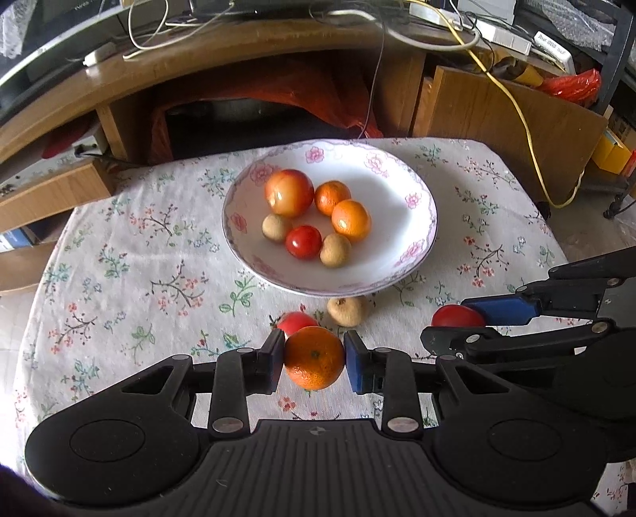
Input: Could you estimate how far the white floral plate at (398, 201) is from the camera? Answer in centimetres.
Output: 27.3 centimetres.
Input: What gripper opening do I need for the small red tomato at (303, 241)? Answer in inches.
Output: 1.1 inches.
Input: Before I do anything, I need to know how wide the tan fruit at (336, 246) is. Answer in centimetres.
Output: 2.2 centimetres.
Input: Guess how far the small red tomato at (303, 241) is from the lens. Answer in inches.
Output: 9.1 inches.
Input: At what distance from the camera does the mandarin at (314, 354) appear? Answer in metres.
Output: 0.139 metres.
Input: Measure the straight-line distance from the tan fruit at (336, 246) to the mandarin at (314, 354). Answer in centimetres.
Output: 10.7 centimetres.
